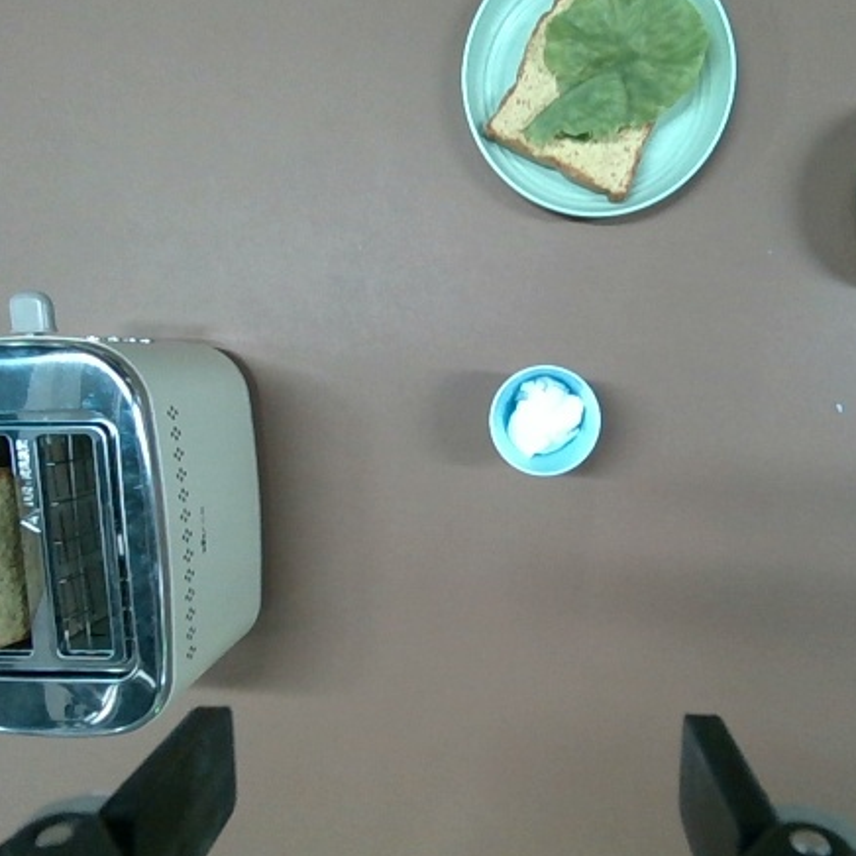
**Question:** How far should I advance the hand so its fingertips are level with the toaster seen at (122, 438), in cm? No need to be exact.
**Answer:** 29

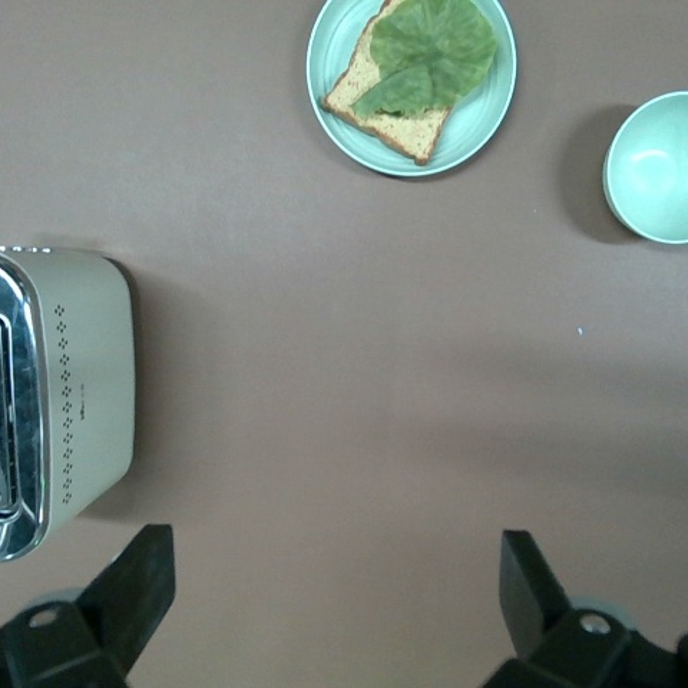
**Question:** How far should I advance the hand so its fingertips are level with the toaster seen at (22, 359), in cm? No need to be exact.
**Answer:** 25

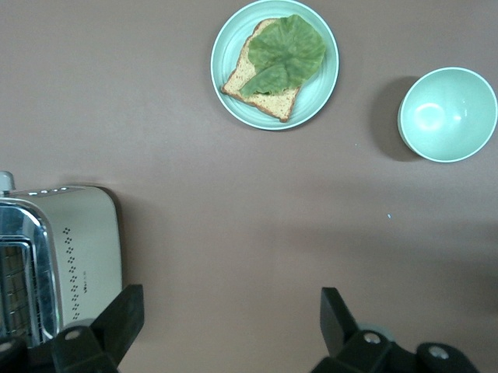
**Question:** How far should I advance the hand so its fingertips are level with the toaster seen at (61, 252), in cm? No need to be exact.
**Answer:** 21

